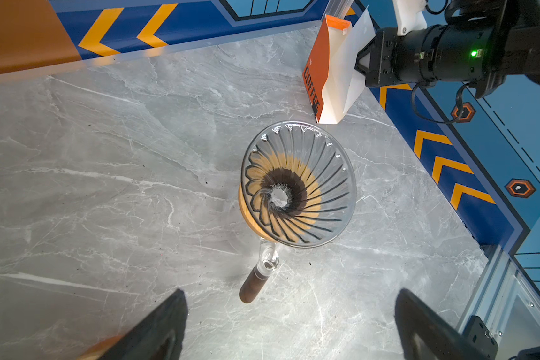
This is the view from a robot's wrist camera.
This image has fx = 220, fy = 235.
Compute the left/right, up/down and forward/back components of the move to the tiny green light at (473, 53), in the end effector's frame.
right: 0.186 meters, then up: 0.097 meters, then forward: 0.184 meters
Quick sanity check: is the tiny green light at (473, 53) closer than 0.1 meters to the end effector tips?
no
